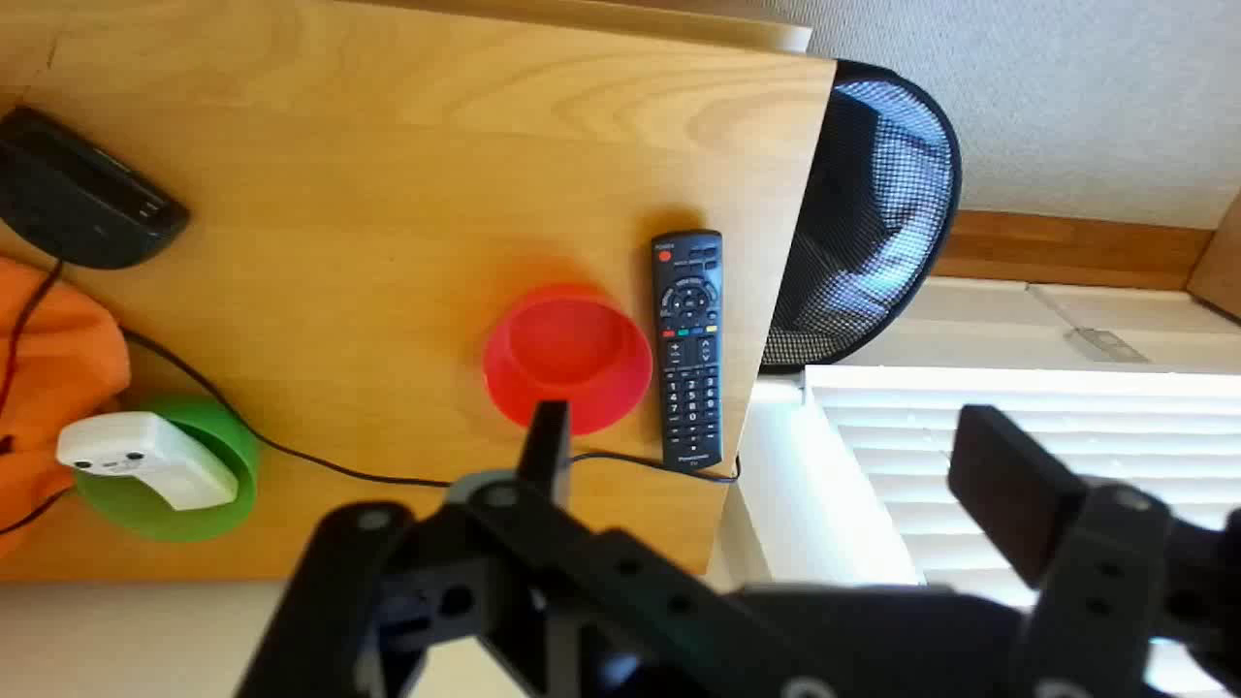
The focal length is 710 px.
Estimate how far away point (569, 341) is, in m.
0.54
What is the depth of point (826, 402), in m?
0.86
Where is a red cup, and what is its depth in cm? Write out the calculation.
Position in the image: (566, 352)
Endpoints: (510, 309), (619, 418)
Apparent size = √((619 − 510)² + (418 − 309)²) = 154 px
Physical size ≈ 11.5 cm
Distance = focal length × physical size / apparent size = 710 × 11.5 / 154 = 53.0 cm
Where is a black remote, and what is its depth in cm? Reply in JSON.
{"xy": [686, 253], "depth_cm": 48.9}
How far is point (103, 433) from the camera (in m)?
0.46
